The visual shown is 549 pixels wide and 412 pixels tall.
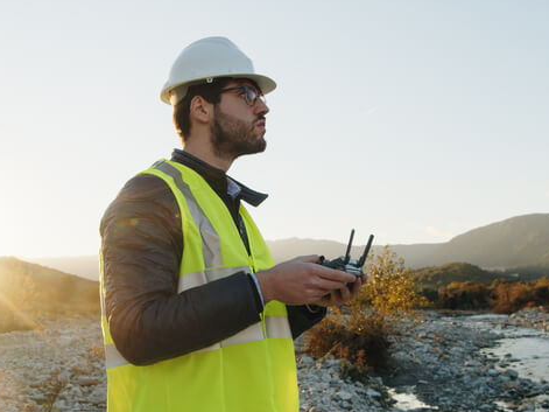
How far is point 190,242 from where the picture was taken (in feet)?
5.22

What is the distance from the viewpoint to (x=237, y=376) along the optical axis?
1.62 m

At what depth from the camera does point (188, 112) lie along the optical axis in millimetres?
2040

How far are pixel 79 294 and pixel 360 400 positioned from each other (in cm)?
3744

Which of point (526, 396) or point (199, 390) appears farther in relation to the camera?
point (526, 396)

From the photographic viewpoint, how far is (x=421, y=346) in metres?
17.8

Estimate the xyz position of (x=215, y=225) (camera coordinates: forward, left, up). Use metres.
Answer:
(1.69, 0.19, -0.06)

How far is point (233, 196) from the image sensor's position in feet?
6.73

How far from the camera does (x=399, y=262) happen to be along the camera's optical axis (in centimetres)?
1487

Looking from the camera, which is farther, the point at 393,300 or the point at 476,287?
the point at 476,287

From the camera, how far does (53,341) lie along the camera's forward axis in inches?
654

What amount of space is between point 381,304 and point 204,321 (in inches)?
540

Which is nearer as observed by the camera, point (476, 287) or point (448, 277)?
point (476, 287)

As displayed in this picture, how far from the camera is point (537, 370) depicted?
1454 cm

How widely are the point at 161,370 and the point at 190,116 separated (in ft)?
3.21

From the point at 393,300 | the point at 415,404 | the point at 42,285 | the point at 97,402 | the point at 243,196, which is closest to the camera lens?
the point at 243,196

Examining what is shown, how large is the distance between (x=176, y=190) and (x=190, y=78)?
550 mm

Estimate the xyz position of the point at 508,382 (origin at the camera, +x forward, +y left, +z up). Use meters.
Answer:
(12.86, -5.45, -4.13)

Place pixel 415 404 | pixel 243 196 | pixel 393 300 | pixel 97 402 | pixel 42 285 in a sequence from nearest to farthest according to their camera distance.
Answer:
1. pixel 243 196
2. pixel 97 402
3. pixel 415 404
4. pixel 393 300
5. pixel 42 285

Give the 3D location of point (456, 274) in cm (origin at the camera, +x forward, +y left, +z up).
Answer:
(6082, -2014, -768)

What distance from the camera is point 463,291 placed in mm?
42469

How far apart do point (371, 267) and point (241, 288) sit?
13.9 m

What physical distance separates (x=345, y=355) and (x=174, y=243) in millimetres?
12520
